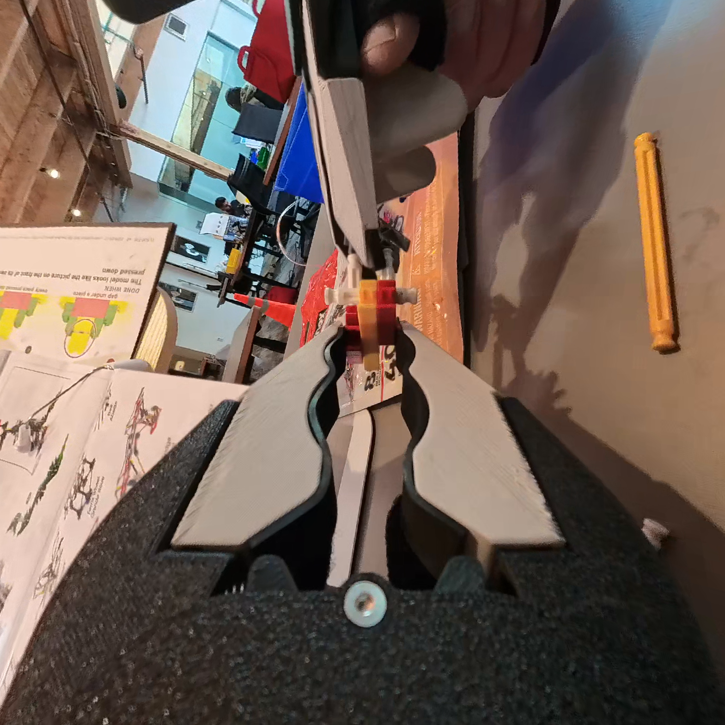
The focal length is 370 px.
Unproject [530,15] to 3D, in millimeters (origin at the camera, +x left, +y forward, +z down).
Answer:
(-75, 164, -154)

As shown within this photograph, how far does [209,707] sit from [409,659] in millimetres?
24

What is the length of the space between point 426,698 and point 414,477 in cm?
3.5

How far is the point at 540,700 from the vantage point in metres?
0.042

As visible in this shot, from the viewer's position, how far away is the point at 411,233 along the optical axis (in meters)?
0.274

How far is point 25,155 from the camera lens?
4672 millimetres

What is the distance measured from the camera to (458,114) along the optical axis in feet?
0.490

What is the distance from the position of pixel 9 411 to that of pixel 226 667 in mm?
330

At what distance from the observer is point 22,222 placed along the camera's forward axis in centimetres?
509.7

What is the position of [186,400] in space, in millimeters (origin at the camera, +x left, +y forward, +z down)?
(75, 163, 16)

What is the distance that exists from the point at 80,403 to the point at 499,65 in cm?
29.2

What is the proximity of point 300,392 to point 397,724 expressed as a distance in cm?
6.8

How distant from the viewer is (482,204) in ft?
0.764

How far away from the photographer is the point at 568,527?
0.208 ft

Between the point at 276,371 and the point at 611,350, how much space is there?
0.120 metres

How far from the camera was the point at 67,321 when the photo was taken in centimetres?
28.6

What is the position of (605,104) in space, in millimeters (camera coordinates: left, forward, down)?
(-111, 166, -117)

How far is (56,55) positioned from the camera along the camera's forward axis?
4.725m
